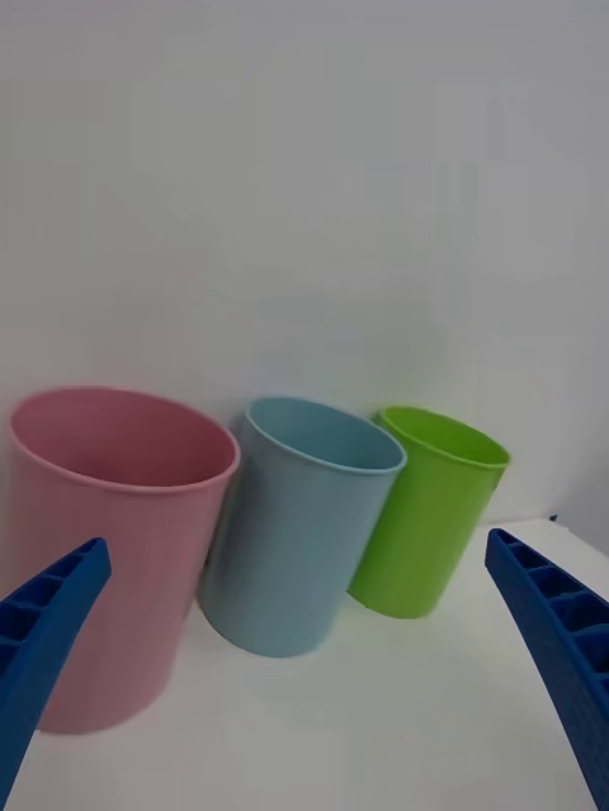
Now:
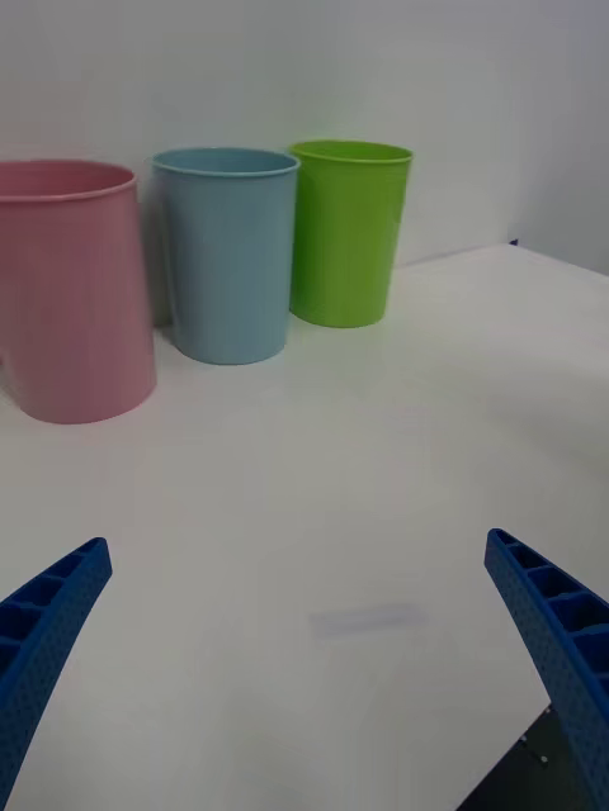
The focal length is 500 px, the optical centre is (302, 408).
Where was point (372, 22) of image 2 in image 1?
[481, 319]
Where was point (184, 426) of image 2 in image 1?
[200, 768]
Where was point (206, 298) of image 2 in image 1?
[262, 577]
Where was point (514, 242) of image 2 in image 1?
[554, 519]
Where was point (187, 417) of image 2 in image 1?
[204, 749]
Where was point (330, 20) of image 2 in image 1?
[446, 312]
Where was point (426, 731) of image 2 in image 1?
out of view
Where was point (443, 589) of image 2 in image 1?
out of view
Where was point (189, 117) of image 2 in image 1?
[292, 371]
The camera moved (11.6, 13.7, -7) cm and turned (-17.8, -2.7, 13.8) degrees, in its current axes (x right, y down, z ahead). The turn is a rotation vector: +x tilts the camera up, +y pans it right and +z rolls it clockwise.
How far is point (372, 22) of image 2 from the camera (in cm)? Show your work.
Same point in image 1: (481, 319)
Lens distortion: small
Without the rotation = (481, 319) rotated by (17.8, 2.7, -13.8) degrees = (482, 89)
Disparity in x = 482 - 372 = 110 px
Pixels from centre = 482 - 302 = 180 px
Depth = (focal length * move right - pixels from centre * move ahead) / disparity = (500 * 11.6 - 180 * (-7)) / 110 = (5800 - (-1260)) / 110 = 7060 / 110 = 64.2 cm
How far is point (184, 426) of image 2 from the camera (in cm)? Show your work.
Same point in image 1: (200, 768)
Lens distortion: small
Without the rotation = (200, 768) rotated by (17.8, 2.7, -13.8) degrees = (296, 579)
Disparity in y = 579 - 426 = 153 px
Pixels from centre = 579 - 408 = 171 px
Depth = (focal length * move down - pixels from centre * move ahead) / disparity = (500 * 13.7 - 171 * (-7)) / 153 = (6850 - (-1197)) / 153 = 8047 / 153 = 52.6 cm
